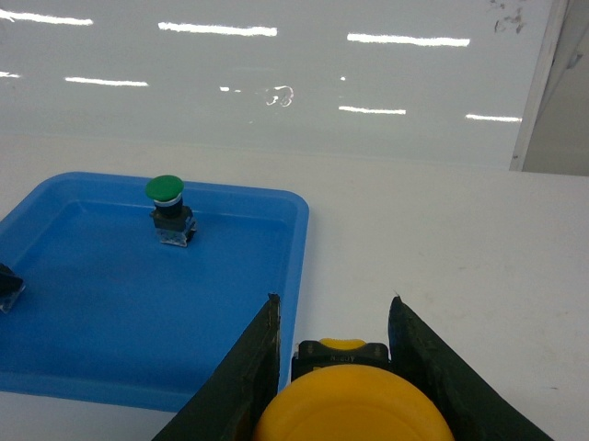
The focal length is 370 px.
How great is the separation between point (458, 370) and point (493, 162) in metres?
0.628

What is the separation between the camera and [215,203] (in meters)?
0.455

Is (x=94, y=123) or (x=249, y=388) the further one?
(x=94, y=123)

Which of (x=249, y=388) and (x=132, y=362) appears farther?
(x=132, y=362)

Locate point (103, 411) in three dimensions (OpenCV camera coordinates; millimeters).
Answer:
(-160, 149, 294)

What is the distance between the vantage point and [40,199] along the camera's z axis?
0.432 metres

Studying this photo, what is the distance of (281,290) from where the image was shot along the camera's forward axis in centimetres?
37.7

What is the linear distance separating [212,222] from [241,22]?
0.981 feet

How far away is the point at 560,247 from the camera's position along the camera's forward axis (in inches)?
17.94

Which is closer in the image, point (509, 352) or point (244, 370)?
point (244, 370)

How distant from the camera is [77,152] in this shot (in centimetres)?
56.4

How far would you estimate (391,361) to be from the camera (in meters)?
0.093

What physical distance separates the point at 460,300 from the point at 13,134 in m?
0.710

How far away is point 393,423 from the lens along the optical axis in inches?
2.48

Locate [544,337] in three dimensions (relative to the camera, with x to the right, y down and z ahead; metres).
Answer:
(0.237, 0.109, 0.361)

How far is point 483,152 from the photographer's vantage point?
0.615 m

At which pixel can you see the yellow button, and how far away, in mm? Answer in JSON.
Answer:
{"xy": [353, 411], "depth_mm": 64}

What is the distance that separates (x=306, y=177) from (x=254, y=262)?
178 mm
